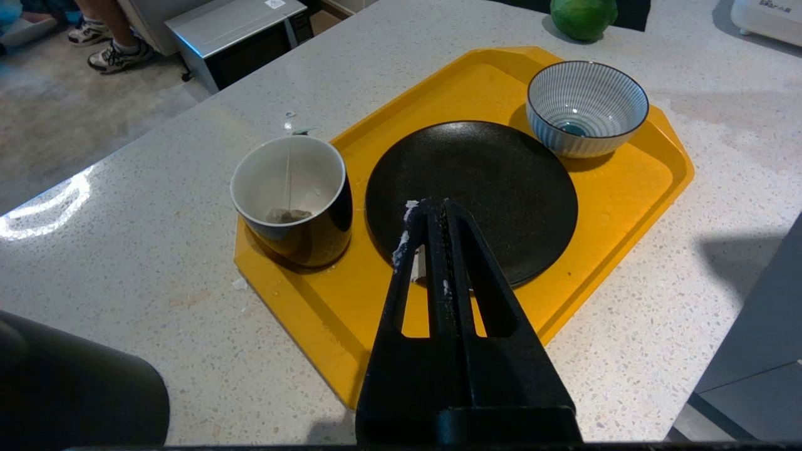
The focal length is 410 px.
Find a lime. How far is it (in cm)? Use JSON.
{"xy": [583, 17], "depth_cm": 52.0}
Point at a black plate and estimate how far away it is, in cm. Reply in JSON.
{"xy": [472, 161], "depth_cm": 43.2}
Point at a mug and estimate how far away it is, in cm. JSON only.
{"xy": [291, 188], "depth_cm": 36.6}
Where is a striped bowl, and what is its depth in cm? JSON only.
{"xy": [586, 99], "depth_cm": 44.6}
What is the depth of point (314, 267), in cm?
37.6
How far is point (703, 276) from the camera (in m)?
0.362
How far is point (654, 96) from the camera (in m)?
0.490
